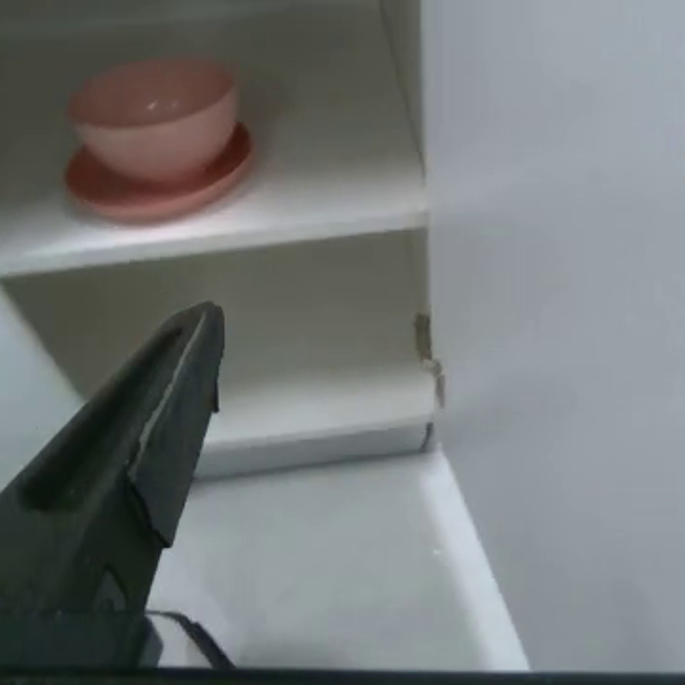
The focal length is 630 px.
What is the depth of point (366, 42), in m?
0.769
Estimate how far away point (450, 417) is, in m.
0.683
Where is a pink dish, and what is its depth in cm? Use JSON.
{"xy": [120, 198], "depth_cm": 53.3}
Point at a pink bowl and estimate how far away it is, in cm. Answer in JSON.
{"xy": [155, 107], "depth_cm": 59.7}
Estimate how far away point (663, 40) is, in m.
0.208
